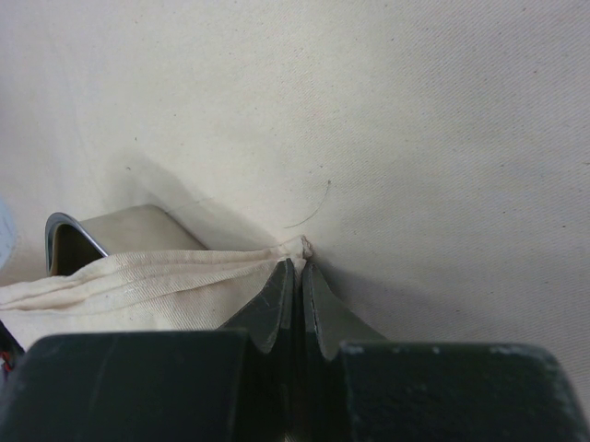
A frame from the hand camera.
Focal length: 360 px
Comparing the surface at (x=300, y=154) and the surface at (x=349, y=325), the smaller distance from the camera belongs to the surface at (x=349, y=325).
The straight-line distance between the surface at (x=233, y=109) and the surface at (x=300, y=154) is 3.5 centimetres.
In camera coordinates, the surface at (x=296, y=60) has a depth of 12.1 centimetres.
